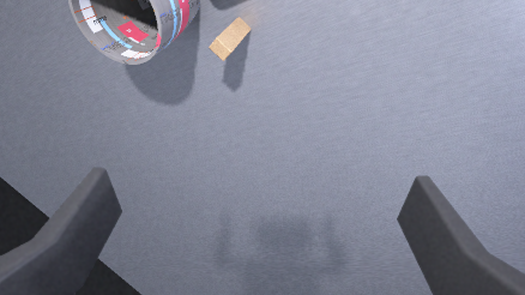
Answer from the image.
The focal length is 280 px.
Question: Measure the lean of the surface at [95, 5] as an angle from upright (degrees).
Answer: 2°

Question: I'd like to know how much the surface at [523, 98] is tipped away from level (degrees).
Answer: 0°

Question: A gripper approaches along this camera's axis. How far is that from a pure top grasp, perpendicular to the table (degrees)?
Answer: 42°

